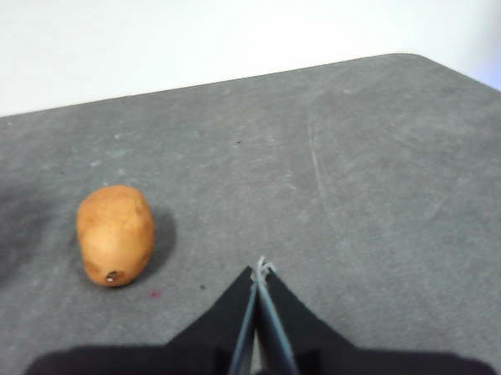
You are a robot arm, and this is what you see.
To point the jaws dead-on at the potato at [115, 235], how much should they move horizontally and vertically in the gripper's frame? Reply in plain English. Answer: The in-plane displacement from the gripper axis to the potato at [115, 235] amounts to 10.7 centimetres left and 5.3 centimetres down.
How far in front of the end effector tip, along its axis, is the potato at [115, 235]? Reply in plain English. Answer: Along the gripper's pointing direction, the potato at [115, 235] lies ahead of the fingertips by 13.8 centimetres.
